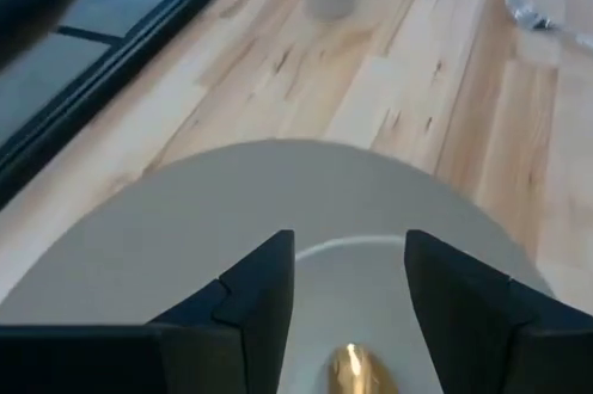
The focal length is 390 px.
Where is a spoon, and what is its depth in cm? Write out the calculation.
Position in the image: (358, 375)
Opposite edges: (330, 368), (385, 368)
Span in pixels = 385 − 330 = 55 px
Physical span ≈ 3.0 cm
Distance from the camera = focal length × physical span ÷ span in pixels = 390 × 3.0 ÷ 55 = 21.3 cm
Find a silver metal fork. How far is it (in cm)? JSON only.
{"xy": [533, 22], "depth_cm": 39.8}
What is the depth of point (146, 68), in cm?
42.1
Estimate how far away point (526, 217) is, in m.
0.269
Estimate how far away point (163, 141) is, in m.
0.350
